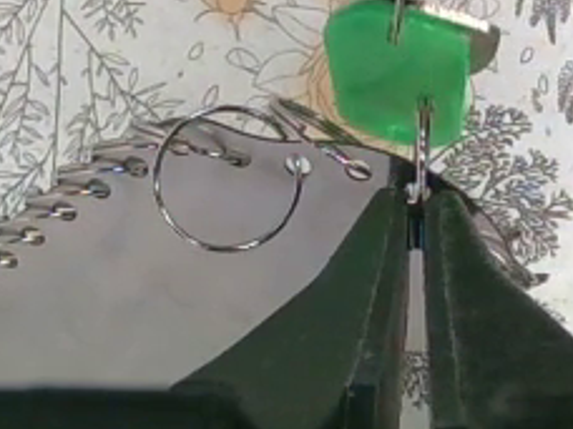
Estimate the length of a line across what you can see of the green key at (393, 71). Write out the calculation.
Real size: about 2.1 cm
Edges: (330, 67), (468, 76)
Apparent size = sqrt((468 - 330)^2 + (76 - 67)^2) = 138 px
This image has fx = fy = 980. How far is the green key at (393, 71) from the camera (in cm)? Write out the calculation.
Depth = focal length * real size / apparent size = 980 * 2.1 / 138 = 14.9 cm
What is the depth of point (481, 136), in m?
0.279
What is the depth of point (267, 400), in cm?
7.4
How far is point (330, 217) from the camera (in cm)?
15.5
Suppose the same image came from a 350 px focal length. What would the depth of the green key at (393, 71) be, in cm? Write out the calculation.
Depth = focal length * real size / apparent size = 350 * 2.1 / 138 = 5.3 cm
